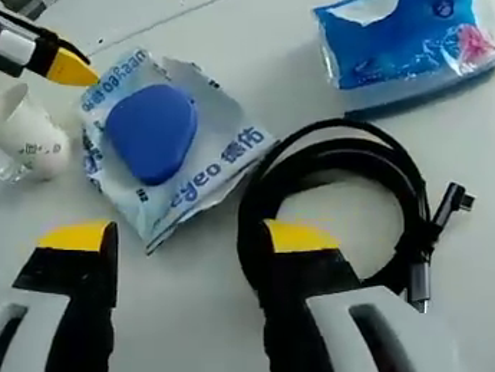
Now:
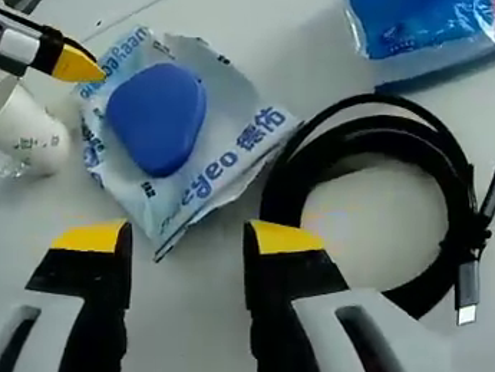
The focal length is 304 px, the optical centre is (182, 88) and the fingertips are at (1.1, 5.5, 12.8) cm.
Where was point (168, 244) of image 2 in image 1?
[158, 240]
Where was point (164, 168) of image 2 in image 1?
[157, 177]
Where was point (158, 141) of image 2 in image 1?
[153, 153]
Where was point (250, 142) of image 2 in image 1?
[233, 156]
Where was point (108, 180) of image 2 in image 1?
[106, 186]
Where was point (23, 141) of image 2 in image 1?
[28, 147]
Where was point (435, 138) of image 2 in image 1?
[395, 158]
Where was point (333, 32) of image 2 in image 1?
[310, 64]
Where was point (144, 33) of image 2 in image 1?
[143, 55]
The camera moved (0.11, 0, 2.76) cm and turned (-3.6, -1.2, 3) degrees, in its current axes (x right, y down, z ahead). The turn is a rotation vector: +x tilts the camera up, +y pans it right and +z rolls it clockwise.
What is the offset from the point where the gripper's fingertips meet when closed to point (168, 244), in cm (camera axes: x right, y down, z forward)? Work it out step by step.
In image 1: (158, 240)
Lens distortion: large, but it mostly cancels out here
With the camera's turn undone = (158, 240) rotated by (3.6, 1.2, -3) degrees = (172, 218)
Disparity in y = 218 − 244 = -26 px
Pixels from centre = 218 − 88 = 130 px
Depth = (focal length × move down − pixels from centre × move ahead) ÷ disparity = (304 × 0 − 130 × 2.76) ÷ (-26) = (0 − 358.8) ÷ (-26) = -358.8 ÷ (-26) = 13.8 cm
Right of the camera ≈ -0.7 cm
Down from the camera ≈ 7.9 cm
From the fingertips = (right, down, depth) − fingertips = (-0.7, 7.9, 13.8) − (1.1, 5.5, 12.8) = (-1.8, 2.4, 1.0) cm
Would the fingertips close on that exact spot? no
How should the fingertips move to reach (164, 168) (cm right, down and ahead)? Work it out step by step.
In image 1: (157, 177)
Lens distortion: small
With the camera's turn undone = (157, 177) rotated by (3.6, 1.2, -3) degrees = (168, 158)
Disparity in y = 158 − 168 = -10 px
Pixels from centre = 158 − 88 = 70 px
Depth = (focal length × move down − pixels from centre × move ahead) ÷ disparity = (304 × 0 − 70 × 2.76) ÷ (-10) = (0 − 193.2) ÷ (-10) = -193.2 ÷ (-10) = 19.3 cm
Right of the camera = (x − centre x) × depth ÷ focal length = (164 − 182) × 19.3 ÷ 304 = -1.1 cm
Down from the camera = (y − centre y) × depth ÷ focal length = (168 − 88) × 19.3 ÷ 304 = 5.1 cm
From the fingertips = (right, down, depth) − fingertips = (-1.1, 5.1, 19.3) − (1.1, 5.5, 12.8) = (-2.2, -0.4, 6.5) cm
Would the fingertips close on that exact spot? no
